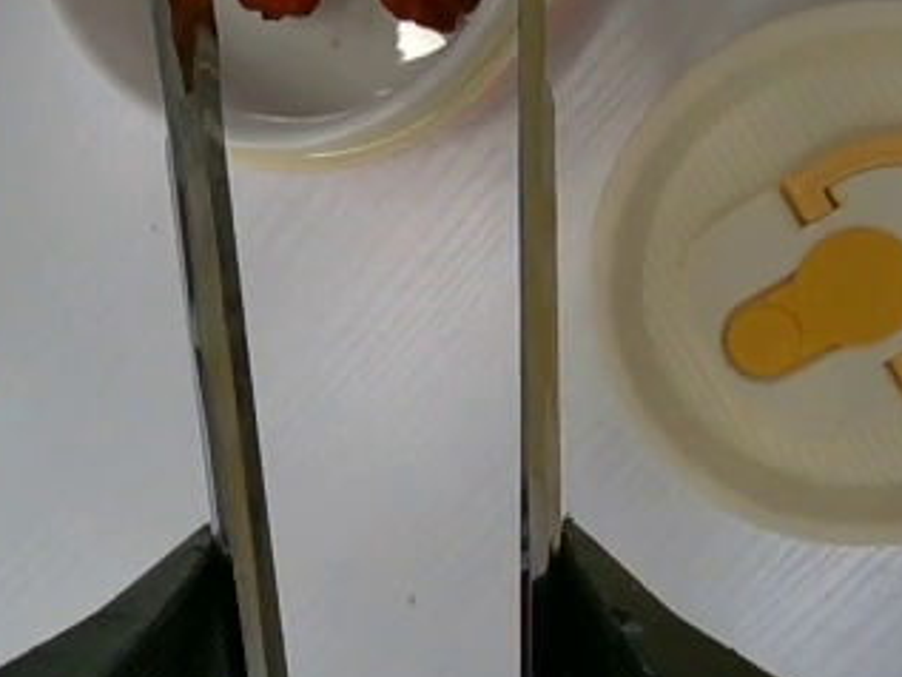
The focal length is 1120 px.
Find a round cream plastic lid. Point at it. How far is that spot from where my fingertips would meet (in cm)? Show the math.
Where the fingertips would meet: pixel (387, 536), depth ≈ 14.9 cm
Round cream plastic lid: pixel (829, 453), depth ≈ 24.4 cm
Ahead = object depth − fingertip depth = 24.4 − 14.9 = 9.5 cm
Right of the fingertips ≈ 9.5 cm
Down from the fingertips ≈ -0.5 cm
Distance = √(ahead² + right² + down²) = √(9.5² + 9.5² + (-0.5)²) = 13.4 cm
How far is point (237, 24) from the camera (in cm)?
25.6
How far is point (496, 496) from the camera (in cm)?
28.3
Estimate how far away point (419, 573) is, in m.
0.29
